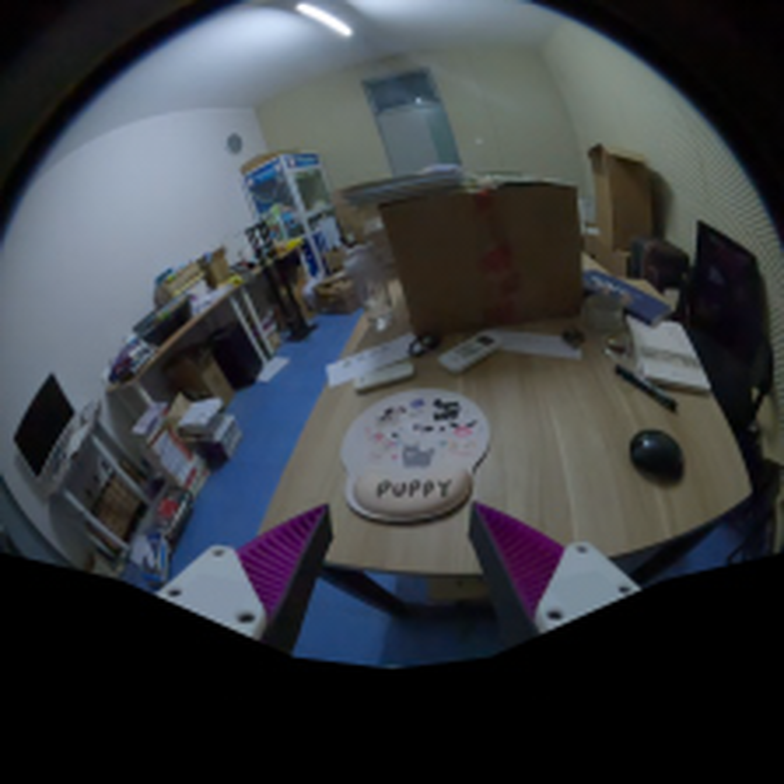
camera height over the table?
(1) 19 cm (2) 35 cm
2
